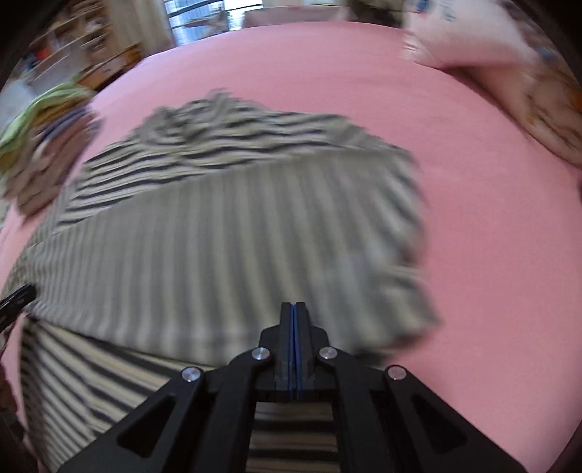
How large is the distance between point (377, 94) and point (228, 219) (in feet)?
0.858

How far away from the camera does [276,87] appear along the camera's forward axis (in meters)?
0.242

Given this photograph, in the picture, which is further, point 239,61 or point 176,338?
point 239,61

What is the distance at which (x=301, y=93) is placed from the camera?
0.751ft

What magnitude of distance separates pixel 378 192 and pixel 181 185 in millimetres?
153

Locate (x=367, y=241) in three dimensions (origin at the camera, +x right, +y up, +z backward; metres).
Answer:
(0.045, 0.005, -0.127)

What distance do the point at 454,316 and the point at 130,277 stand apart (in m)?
0.218

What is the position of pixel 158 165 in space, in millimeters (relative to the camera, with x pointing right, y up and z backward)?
(-133, 85, -181)

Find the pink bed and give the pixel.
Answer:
(491, 218)

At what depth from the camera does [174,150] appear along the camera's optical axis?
0.622ft

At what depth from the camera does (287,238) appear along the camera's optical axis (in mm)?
133

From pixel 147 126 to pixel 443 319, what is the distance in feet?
1.200

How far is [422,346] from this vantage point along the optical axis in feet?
0.336

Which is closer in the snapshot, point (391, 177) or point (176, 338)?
point (176, 338)

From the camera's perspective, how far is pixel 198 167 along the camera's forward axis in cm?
17.2

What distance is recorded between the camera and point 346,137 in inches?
6.84

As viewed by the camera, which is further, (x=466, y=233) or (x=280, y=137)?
(x=280, y=137)

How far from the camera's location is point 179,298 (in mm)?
120
